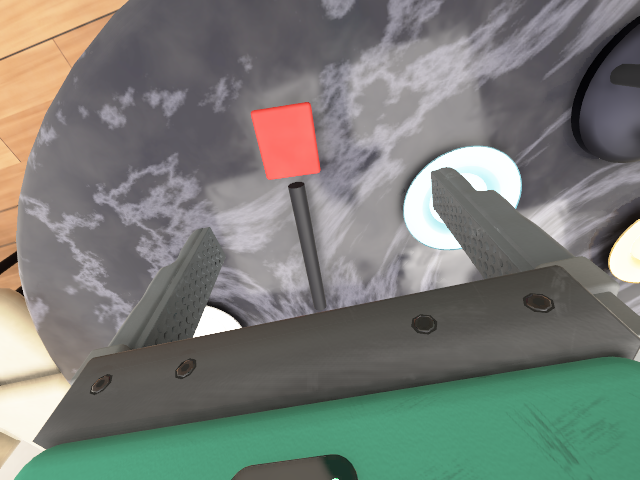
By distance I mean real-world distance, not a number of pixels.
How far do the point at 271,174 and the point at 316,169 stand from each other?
4.1cm

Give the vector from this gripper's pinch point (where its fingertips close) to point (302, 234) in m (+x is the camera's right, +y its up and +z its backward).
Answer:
(-0.018, -0.006, -0.152)

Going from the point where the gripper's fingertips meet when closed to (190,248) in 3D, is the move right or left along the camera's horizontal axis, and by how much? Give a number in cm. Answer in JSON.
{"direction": "left", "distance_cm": 6.0}

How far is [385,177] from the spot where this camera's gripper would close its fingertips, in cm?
15.7

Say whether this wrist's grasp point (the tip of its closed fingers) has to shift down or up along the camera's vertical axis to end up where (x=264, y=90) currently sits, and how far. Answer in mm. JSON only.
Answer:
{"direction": "up", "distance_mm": 111}

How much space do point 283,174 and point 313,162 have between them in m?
0.029

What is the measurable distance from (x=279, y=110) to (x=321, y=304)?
218 mm

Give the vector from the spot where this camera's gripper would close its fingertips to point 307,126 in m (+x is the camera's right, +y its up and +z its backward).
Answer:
(-0.010, 0.082, -0.096)

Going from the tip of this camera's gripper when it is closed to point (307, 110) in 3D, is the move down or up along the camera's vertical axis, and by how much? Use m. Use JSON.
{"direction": "up", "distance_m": 0.092}

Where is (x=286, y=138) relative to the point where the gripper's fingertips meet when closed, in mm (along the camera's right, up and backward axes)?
(-28, 74, -102)

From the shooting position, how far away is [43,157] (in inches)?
10.88

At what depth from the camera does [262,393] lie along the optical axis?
55mm

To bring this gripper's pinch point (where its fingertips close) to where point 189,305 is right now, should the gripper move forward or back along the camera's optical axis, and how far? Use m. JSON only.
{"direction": "back", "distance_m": 0.032}

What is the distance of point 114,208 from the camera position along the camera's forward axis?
1.001 ft

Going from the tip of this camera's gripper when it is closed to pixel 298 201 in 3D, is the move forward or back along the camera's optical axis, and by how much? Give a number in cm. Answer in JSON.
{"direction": "forward", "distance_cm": 13.2}

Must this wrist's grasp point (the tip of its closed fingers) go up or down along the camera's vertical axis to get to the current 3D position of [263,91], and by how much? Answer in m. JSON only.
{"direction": "up", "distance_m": 0.110}

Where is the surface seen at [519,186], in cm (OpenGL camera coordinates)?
(18.6, 5.0, -28.0)

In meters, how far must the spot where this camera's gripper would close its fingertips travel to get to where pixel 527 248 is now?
0.091

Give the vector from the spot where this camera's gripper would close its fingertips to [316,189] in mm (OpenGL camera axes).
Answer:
(-3, 38, -142)

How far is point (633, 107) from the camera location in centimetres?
23.9
